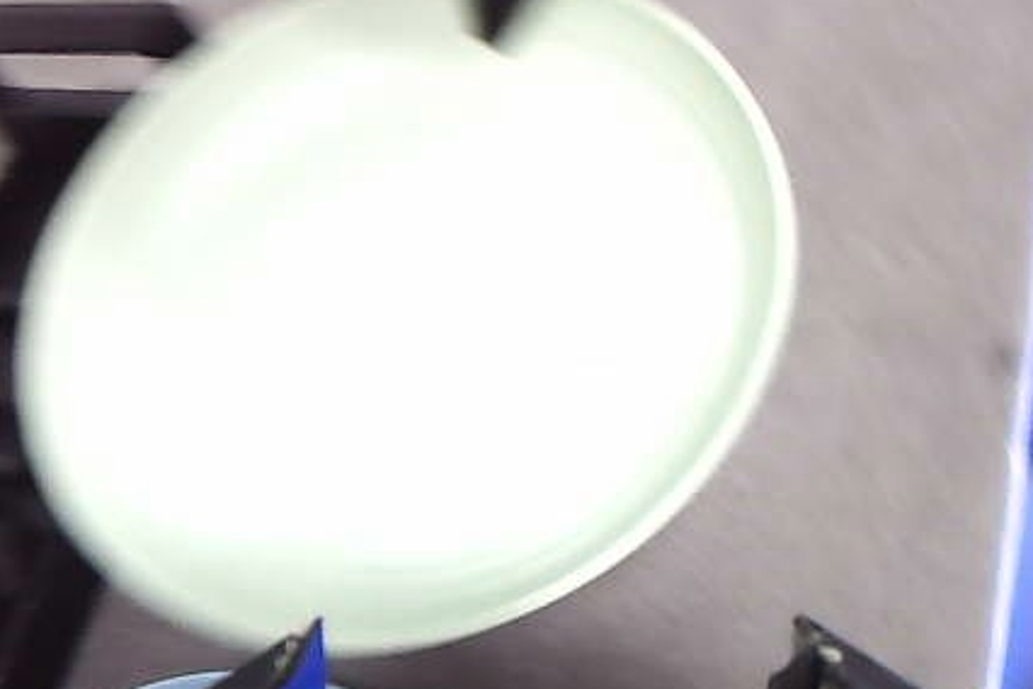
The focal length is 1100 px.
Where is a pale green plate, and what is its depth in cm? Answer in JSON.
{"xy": [406, 311], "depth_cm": 30.4}
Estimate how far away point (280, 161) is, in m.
0.31
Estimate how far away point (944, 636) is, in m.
0.29
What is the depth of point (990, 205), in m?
0.33
